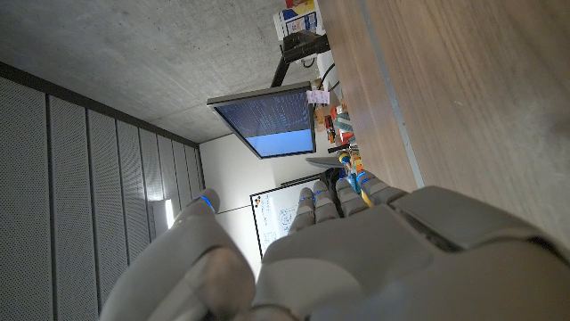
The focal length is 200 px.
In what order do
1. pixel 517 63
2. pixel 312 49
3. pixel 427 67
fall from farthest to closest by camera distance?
pixel 312 49
pixel 427 67
pixel 517 63

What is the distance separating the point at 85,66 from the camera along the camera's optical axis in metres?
1.19

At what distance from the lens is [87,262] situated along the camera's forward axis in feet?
3.98

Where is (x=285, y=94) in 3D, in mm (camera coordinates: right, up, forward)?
(-2, 236, 671)

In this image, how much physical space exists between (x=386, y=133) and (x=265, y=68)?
1.46 meters

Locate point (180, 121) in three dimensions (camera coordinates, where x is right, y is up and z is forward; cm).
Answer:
(-108.3, 45.9, 202.4)

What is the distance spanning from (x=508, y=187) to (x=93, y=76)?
187.9 cm

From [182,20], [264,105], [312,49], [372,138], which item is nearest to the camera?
[372,138]

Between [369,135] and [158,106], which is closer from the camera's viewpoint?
[369,135]

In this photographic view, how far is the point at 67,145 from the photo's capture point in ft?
4.10

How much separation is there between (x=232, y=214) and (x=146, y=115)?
1.32 m

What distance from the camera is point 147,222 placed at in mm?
1671

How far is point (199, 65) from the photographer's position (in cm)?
138.0

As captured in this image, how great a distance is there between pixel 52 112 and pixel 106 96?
323mm

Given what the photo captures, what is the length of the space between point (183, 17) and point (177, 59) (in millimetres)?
306

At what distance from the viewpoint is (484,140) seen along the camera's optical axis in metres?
0.15

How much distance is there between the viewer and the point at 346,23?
0.39m

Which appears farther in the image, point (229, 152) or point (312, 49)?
point (229, 152)

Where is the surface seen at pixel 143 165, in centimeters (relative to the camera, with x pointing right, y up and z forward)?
(-127.2, 4.1, 176.6)

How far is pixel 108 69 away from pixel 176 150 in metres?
1.07

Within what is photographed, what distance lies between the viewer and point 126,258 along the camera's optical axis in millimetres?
1438

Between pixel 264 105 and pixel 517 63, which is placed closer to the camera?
pixel 517 63

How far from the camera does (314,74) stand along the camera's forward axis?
184.7 centimetres
